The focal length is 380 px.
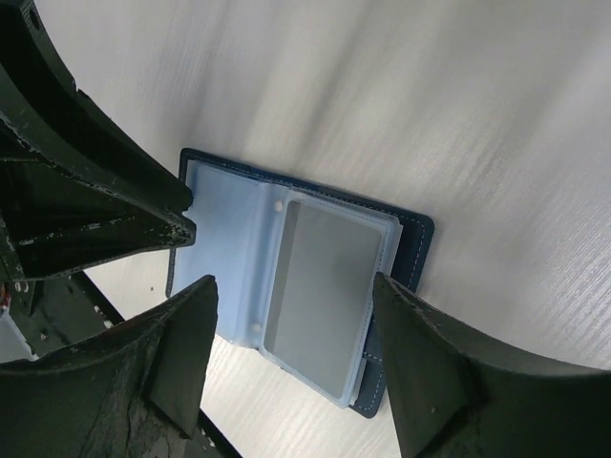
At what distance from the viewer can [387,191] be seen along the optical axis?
0.554 ft

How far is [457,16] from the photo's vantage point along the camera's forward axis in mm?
145

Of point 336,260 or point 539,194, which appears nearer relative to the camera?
point 539,194

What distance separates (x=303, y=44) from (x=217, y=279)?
13.6cm

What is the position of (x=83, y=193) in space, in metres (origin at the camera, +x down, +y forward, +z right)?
(-0.017, 0.164, -0.098)

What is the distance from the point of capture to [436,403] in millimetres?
82

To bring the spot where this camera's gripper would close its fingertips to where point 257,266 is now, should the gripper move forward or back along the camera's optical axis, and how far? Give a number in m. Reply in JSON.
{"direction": "forward", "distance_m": 0.054}

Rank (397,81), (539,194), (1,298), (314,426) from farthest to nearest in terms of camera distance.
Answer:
(1,298)
(314,426)
(397,81)
(539,194)

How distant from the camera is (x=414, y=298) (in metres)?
0.118

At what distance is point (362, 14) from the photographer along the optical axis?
0.165m

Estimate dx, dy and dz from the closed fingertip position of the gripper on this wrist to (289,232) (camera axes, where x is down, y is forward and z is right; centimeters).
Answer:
(-2.0, 3.9, -0.4)

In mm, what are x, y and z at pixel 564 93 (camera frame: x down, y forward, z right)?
(-49, 131, 92)

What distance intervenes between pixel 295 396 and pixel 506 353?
16.1cm

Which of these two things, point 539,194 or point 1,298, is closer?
point 539,194

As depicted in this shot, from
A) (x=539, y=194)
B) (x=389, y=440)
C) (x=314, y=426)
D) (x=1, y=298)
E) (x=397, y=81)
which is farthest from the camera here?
(x=1, y=298)

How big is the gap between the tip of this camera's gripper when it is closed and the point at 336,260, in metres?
0.031

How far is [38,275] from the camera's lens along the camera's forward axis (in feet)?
0.558

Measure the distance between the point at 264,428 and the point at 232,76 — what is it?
21.0 cm

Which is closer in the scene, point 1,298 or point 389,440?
point 389,440

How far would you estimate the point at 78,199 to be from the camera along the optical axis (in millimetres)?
166

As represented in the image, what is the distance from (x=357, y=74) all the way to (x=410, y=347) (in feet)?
0.406

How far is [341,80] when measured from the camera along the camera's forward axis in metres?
0.174

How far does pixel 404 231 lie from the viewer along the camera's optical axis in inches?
6.45

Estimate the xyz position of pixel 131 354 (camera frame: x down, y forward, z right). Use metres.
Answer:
(0.024, 0.074, -0.035)

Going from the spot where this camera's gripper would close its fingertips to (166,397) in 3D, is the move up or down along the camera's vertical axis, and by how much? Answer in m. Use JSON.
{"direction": "down", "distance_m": 0.020}

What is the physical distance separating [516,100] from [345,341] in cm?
12.2

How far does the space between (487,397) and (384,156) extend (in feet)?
0.405
